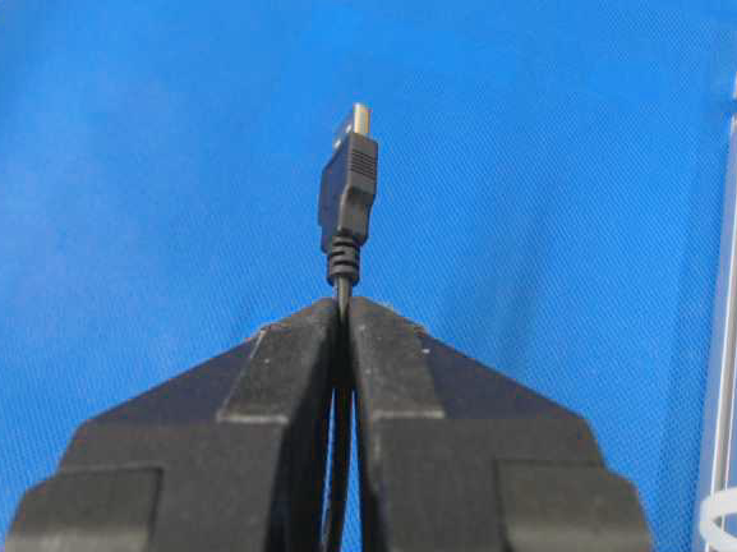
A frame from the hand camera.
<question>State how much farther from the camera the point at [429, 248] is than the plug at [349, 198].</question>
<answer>94 mm.</answer>
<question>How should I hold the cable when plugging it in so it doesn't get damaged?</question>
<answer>Hold it by the solid plastic connector body and avoid bending or pulling the thin cord.</answer>
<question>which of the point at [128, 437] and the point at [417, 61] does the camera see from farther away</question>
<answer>The point at [417, 61].</answer>
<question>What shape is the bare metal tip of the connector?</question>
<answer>Flat and rectangular</answer>
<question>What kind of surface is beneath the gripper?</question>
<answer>A bright blue, textured fabric-like surface</answer>
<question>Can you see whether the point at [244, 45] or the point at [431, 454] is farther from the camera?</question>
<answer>The point at [244, 45].</answer>
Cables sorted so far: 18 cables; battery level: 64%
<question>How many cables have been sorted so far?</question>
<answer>So far, 18 cables have been sorted.</answer>
